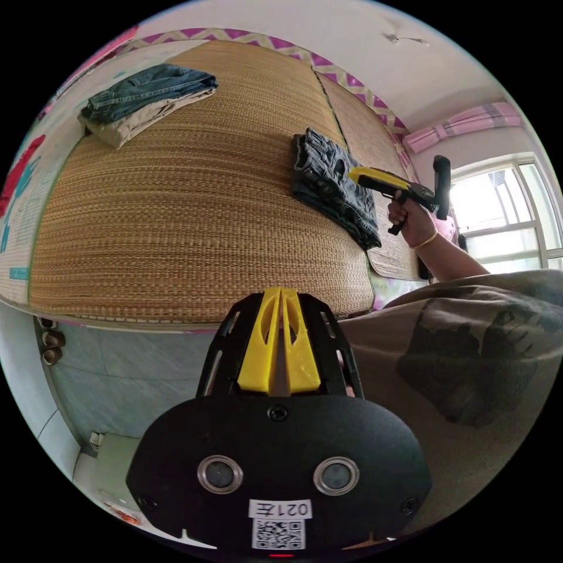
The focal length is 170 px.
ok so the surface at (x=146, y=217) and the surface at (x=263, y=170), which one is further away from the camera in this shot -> Depth comparison of the surface at (x=146, y=217) and the surface at (x=263, y=170): the farther is the surface at (x=263, y=170).
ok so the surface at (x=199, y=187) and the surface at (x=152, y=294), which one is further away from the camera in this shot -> Depth comparison of the surface at (x=199, y=187) and the surface at (x=152, y=294): the farther is the surface at (x=199, y=187).
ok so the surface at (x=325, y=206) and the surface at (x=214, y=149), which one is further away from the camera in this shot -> Depth comparison of the surface at (x=325, y=206) and the surface at (x=214, y=149): the farther is the surface at (x=325, y=206).
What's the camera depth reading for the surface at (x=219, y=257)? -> In this image, the depth of the surface at (x=219, y=257) is roughly 346 millimetres.
